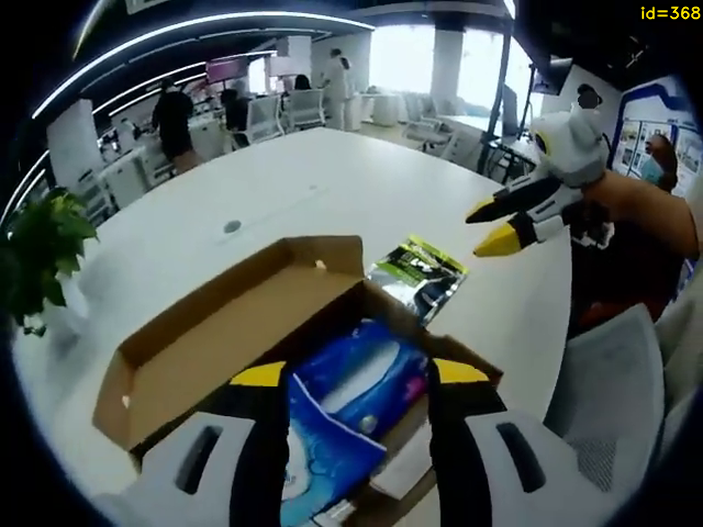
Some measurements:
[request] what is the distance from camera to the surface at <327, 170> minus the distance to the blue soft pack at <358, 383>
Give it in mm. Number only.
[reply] 429
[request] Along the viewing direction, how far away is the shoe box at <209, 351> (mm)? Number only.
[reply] 178
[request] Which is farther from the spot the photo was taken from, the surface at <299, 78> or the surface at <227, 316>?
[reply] surface at <299, 78>
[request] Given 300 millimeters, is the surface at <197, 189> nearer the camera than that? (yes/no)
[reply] No
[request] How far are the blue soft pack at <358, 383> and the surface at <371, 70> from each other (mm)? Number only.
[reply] 5663
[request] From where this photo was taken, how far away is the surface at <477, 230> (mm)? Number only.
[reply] 430
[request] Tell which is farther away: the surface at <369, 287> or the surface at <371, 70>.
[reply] surface at <371, 70>
